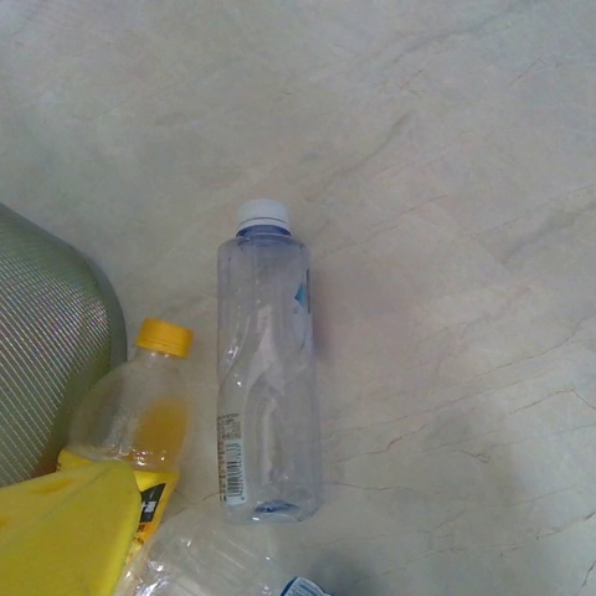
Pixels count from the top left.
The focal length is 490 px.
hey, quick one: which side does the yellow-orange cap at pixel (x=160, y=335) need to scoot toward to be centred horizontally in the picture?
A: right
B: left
A
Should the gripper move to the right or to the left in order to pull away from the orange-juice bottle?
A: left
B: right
B
